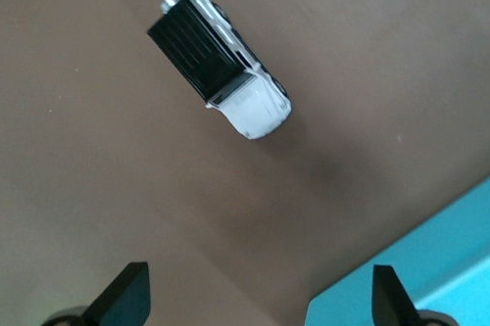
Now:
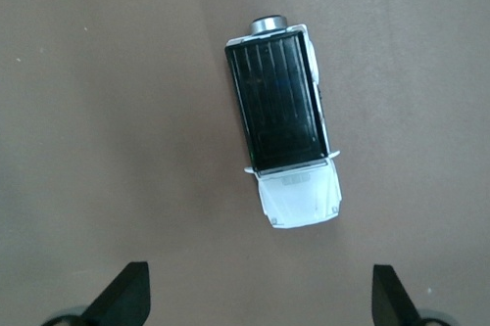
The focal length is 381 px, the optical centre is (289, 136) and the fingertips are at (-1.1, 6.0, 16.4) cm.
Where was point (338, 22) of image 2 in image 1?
out of view
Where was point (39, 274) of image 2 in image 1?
[133, 245]
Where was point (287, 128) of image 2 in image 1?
[209, 63]
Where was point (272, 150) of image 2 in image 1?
[210, 83]
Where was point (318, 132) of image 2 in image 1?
[231, 56]
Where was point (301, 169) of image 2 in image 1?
[240, 88]
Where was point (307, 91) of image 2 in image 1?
[209, 32]
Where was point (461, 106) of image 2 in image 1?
out of view
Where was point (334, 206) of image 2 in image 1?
[280, 103]
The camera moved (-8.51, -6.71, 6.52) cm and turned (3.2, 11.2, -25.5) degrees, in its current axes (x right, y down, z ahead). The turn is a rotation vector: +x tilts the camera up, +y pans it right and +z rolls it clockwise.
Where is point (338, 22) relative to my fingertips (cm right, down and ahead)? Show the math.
Same point in image 1: out of view, so can't triangulate
Estimated depth ≈ 24.5 cm
Right of the camera = (x - centre x) · depth / focal length = (338 - 289) · 24.5 / 381 = 3.2 cm
Down from the camera = (y - centre y) · depth / focal length = (22 - 136) · 24.5 / 381 = -7.3 cm
From the fingertips = (right, down, depth) - fingertips = (3.2, -7.3, 24.5) - (-1.1, 6.0, 16.4) = (4.3, -13.3, 8.1) cm
Would the fingertips close on that exact spot? no
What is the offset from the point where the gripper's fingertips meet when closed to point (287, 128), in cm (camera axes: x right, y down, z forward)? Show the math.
Same point in image 1: (209, 63)
Lens distortion: small
With the camera's turn undone = (209, 63) rotated by (-3.2, -11.2, 25.5) degrees = (168, 36)
Parallax in x = 168 - 287 = -119 px
Pixels from centre = 168 - 289 = -121 px
Depth = (focal length · move right - pixels from centre · move ahead) / parallax = (381 · (-8.51) - (-121) · 6.52) / (-119) = (-3242.31 - (-788.92)) / (-119) = -2453.39 / (-119) = 20.6 cm
Right of the camera = (x - centre x) · depth / focal length = (287 - 289) · 20.6 / 381 = -0.1 cm
Down from the camera = (y - centre y) · depth / focal length = (128 - 136) · 20.6 / 381 = -0.4 cm
From the fingertips = (right, down, depth) - fingertips = (-0.1, -0.4, 20.6) - (-1.1, 6.0, 16.4) = (1.0, -6.4, 4.2) cm
Would the fingertips close on that exact spot? no
